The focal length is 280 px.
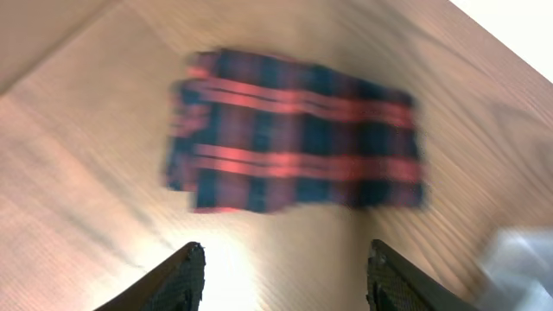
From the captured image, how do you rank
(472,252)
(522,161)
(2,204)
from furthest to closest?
(522,161), (472,252), (2,204)

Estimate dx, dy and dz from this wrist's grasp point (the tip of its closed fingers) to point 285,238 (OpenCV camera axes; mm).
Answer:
(10, 72, 265)

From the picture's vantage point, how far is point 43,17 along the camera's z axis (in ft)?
1.104

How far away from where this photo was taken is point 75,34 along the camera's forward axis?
1.233 ft

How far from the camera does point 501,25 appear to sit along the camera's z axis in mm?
415

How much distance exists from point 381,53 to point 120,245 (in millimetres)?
442

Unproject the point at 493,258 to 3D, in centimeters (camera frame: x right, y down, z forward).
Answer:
(29.7, 14.1, 38.2)

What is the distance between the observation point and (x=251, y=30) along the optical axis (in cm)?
40.4

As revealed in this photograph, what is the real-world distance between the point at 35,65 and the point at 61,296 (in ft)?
0.963

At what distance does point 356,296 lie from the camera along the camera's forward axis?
357 mm

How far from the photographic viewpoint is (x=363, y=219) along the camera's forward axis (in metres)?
0.374

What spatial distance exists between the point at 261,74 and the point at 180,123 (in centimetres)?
12.8

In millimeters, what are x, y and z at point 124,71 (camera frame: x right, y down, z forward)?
(-207, -115, 376)

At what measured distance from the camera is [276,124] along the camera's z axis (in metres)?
0.377

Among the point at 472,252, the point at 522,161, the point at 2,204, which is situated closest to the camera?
the point at 2,204

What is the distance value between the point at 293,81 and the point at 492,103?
30.7 centimetres

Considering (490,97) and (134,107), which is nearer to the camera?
(134,107)

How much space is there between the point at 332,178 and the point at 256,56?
0.199m

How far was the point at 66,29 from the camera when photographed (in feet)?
1.196

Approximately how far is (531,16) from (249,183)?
0.447 m

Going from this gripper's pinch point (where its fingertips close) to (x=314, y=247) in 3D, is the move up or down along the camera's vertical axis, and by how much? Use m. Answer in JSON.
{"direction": "down", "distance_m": 0.084}

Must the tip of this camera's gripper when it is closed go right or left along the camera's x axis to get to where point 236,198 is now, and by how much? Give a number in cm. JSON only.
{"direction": "left", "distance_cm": 5.2}

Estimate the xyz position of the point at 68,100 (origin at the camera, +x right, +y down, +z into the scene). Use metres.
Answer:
(-0.273, -0.072, 0.362)

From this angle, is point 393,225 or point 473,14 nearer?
point 393,225

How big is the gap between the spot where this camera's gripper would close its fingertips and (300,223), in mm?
277

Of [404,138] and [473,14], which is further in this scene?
[473,14]

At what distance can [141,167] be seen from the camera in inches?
14.06
